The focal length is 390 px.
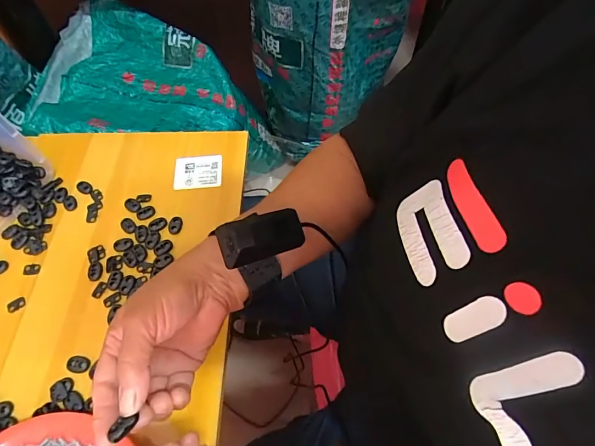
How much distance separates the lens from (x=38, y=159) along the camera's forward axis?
450 mm

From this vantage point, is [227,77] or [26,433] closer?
[26,433]

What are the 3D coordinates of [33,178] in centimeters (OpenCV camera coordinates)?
(-32.6, -5.6, 45.1)

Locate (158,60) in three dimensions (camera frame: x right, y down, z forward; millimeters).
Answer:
(-333, -386, 881)

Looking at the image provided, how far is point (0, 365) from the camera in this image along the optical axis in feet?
1.196

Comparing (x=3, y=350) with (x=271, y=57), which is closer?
(x=3, y=350)

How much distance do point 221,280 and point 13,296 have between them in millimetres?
263

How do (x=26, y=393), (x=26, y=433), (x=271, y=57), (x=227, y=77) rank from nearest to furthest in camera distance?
1. (x=26, y=433)
2. (x=26, y=393)
3. (x=271, y=57)
4. (x=227, y=77)

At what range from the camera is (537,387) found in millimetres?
190

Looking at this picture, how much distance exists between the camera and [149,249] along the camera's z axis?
1.388 feet

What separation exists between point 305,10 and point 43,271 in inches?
22.11

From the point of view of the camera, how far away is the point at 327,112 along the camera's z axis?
34.27 inches

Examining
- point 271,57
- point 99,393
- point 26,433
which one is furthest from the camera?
point 271,57

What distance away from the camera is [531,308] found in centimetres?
19.5

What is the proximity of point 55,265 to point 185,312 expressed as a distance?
0.774ft

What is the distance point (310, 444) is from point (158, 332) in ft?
0.818

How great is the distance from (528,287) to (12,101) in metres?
0.926

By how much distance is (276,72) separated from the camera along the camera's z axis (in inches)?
32.22

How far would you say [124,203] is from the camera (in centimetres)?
45.1

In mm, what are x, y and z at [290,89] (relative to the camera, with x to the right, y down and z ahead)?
(-20, -294, 841)

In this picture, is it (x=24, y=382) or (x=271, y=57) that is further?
(x=271, y=57)

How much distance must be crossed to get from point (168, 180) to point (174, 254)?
104 millimetres

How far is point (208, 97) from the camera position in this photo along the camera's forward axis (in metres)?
0.870
